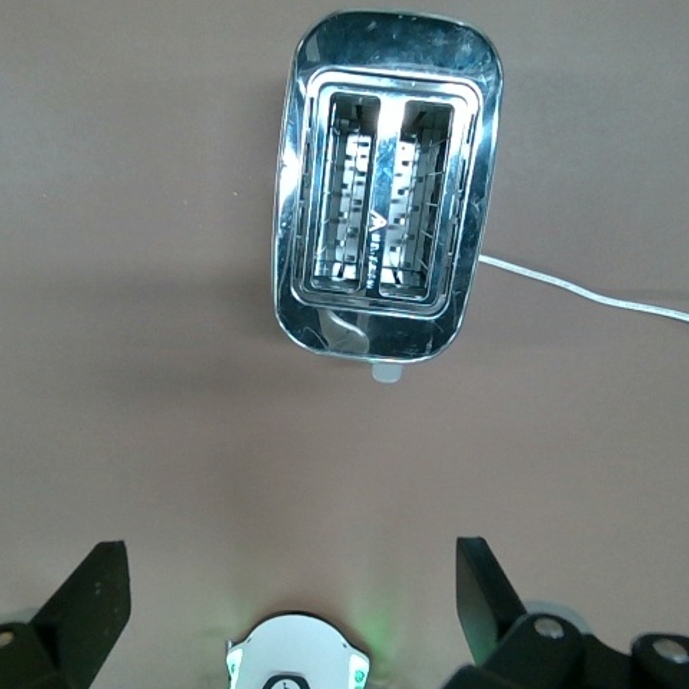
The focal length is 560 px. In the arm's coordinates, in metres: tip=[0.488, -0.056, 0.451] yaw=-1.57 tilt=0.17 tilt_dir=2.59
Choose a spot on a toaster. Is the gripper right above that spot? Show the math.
Toaster: pixel (386, 187)
Going straight down, the gripper lands at: (342, 333)
Error right in the picture ≈ 0.033 m
Error up in the picture ≈ 0.108 m
Picture right, in the arm's axes = (cos(yaw), sin(yaw)) = (cos(-1.57), sin(-1.57)) = (0.001, -1.000)
Picture up, in the arm's axes = (-sin(yaw), cos(yaw)) = (1.000, 0.001)
Move = error right * picture right + error up * picture up = 0.033 * (0.001, -1.000) + 0.108 * (1.000, 0.001) = (0.108, -0.033) m
Goal = tip + move = (0.488, -0.056) + (0.108, -0.033) = (0.596, -0.089) m
Distance to move = sqrt(0.108^2 + (-0.033)^2) = 0.113 m
Lined up (within 0.02 m)? 0.113 >= 0.02, so no
